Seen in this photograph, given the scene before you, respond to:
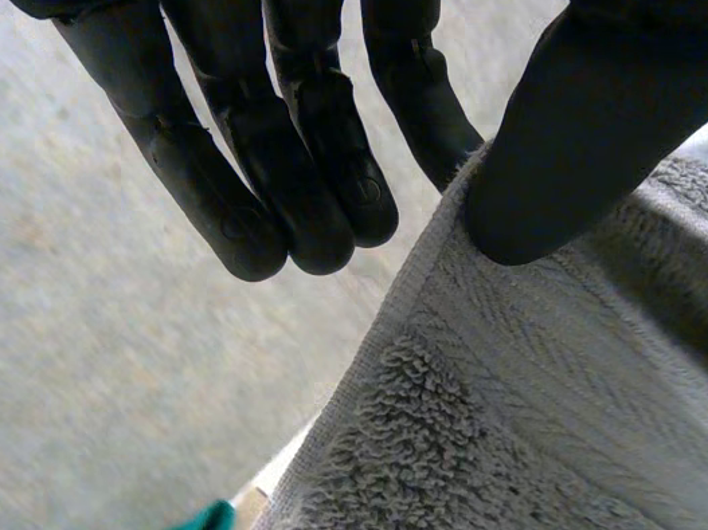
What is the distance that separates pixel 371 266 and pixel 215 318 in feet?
0.760

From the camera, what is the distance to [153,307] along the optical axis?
26.32 inches

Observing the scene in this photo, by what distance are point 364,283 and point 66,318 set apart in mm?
385

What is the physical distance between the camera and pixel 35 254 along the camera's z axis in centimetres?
60.8

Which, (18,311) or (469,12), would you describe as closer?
(18,311)

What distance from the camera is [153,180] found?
65.6 cm

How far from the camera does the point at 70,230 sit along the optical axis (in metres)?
0.622

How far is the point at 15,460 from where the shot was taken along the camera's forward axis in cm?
62.5

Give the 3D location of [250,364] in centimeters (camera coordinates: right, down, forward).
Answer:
(-14.0, 13.6, 72.2)

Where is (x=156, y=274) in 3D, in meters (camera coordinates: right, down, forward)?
(-0.245, 0.012, 0.666)

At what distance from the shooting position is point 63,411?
640 millimetres

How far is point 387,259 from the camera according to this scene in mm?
782

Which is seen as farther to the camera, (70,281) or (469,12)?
(469,12)

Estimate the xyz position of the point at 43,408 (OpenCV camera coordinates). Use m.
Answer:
(-0.365, 0.170, 0.631)

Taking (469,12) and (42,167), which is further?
(469,12)

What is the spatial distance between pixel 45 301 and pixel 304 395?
1.140ft

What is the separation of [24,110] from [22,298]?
207 mm

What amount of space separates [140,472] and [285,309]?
27.8cm

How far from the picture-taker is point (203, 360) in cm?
69.7

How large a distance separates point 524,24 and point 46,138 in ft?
2.248

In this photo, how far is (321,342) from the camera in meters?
0.764
